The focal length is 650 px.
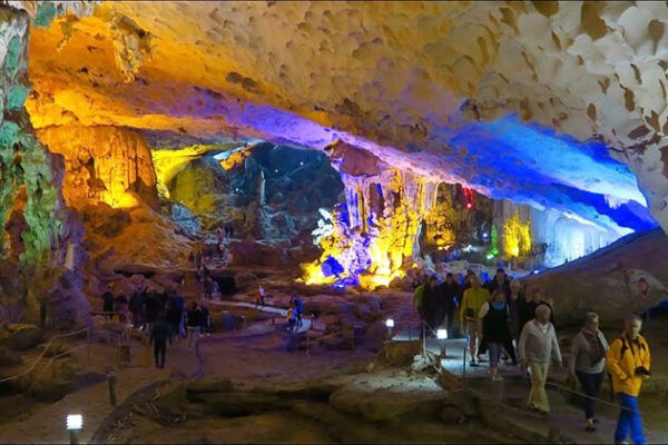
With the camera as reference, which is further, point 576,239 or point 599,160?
point 576,239

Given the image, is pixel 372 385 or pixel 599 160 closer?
pixel 372 385

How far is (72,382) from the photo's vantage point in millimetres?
10789

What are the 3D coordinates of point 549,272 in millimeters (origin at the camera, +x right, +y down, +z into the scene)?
(4466, 1027, 13430)

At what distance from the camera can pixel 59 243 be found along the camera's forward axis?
1694cm

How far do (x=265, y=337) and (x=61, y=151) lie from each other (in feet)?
50.3

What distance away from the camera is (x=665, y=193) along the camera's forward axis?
938 centimetres

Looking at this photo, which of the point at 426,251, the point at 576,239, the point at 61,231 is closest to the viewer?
the point at 61,231

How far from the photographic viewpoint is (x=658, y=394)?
340 inches

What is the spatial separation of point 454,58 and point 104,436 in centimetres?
704

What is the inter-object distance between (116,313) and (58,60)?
6.61 meters

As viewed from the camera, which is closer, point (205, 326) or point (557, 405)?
point (557, 405)

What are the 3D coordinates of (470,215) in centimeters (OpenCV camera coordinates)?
(785, -42, 3728)

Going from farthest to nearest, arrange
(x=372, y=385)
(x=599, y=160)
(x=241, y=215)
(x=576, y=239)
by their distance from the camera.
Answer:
(x=241, y=215) → (x=576, y=239) → (x=599, y=160) → (x=372, y=385)

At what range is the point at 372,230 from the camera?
2838 centimetres

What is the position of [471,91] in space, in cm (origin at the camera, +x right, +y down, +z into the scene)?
(220, -209, 1036)

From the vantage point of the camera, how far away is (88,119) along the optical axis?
24.1 metres

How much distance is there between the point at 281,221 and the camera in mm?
42531

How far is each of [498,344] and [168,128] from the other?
57.1 feet

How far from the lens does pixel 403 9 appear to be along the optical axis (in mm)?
8141

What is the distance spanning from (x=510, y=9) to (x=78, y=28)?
931 cm

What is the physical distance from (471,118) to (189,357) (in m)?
7.50

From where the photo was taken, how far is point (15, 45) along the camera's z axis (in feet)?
30.0
